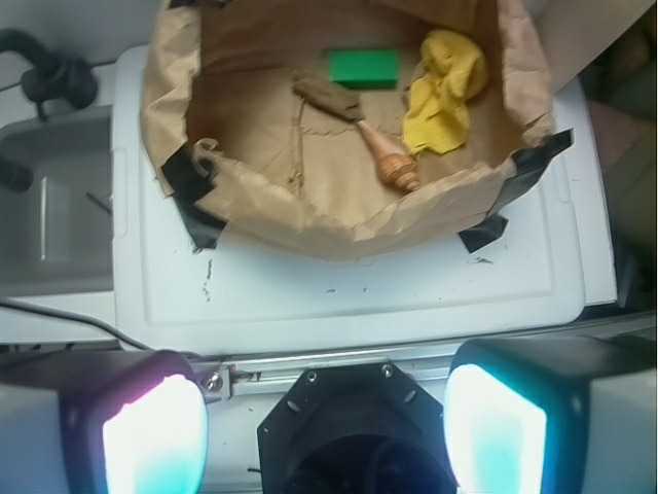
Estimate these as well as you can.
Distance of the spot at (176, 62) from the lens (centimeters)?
About 19.9 centimeters.

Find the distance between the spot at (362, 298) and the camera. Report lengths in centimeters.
About 29.4 centimeters.

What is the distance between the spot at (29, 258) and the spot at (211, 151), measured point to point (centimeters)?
About 35.8 centimeters.

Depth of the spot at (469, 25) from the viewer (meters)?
About 0.237 meters.

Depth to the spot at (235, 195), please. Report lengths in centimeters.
About 17.7 centimeters.

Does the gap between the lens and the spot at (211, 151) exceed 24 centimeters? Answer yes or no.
No.

